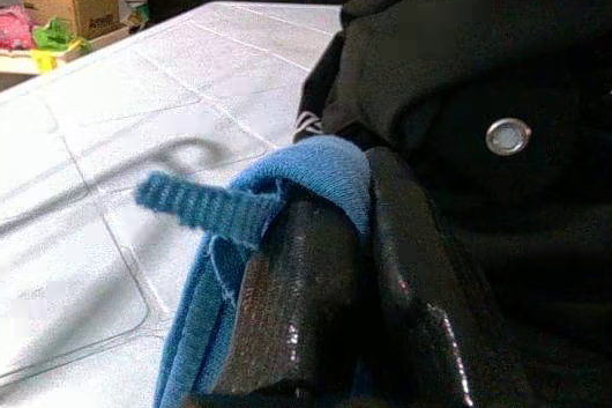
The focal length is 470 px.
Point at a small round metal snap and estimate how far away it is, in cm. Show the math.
Pixel: (502, 135)
Edge pixels: (485, 137), (530, 137)
Size in the image = 530 - 485 = 45 px
Real size ≈ 1.4 cm
Distance from the camera = focal length · real size / size in the image = 470 · 1.4 / 45 = 14.6 cm
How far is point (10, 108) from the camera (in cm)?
39.2
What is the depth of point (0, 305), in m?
0.193
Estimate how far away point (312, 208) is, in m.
0.068
